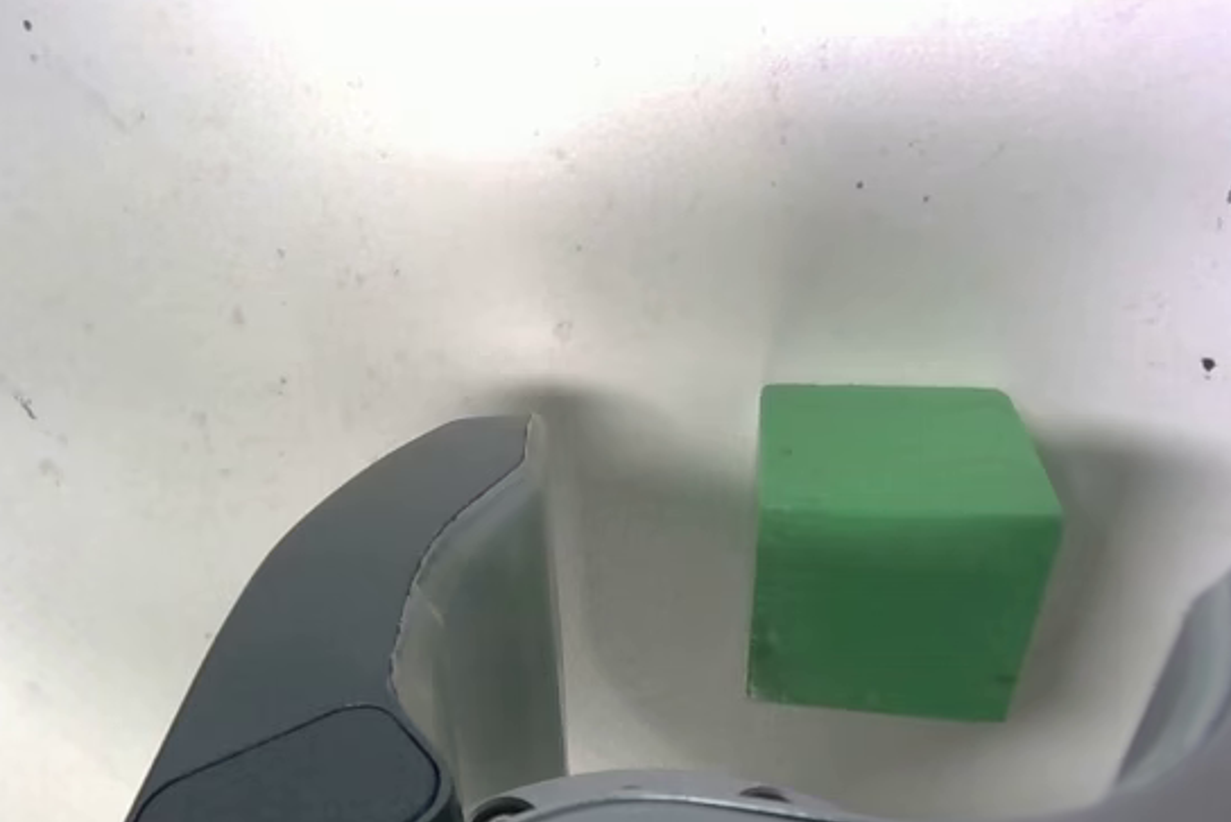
Prompt: Am I right that the green cube is wider than 2 cm? Answer yes or no.
Response: Yes.

